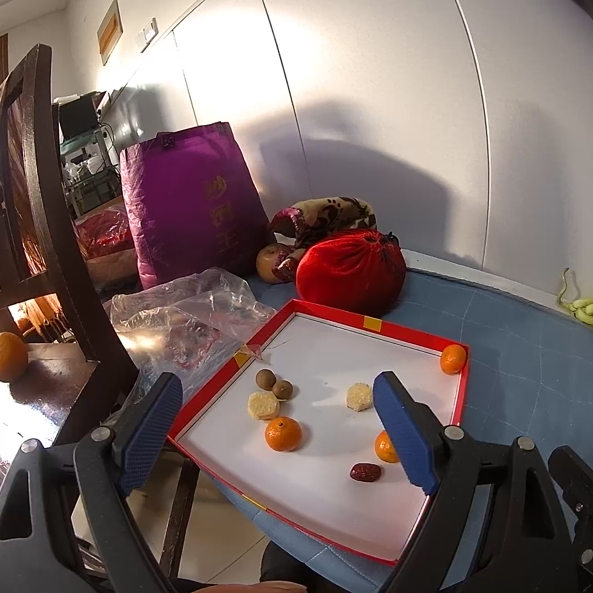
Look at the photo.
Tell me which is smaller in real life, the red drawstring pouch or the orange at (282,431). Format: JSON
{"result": "orange"}
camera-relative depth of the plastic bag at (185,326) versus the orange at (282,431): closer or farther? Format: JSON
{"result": "farther"}
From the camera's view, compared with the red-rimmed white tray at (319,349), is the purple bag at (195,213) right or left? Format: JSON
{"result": "left"}
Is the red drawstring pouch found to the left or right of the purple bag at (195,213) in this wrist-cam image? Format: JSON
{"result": "right"}
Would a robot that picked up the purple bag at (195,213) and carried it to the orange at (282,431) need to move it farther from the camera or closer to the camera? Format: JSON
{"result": "closer"}
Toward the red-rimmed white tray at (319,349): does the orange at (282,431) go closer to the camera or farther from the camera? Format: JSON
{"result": "farther"}
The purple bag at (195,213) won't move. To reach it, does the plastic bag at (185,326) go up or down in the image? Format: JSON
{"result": "up"}
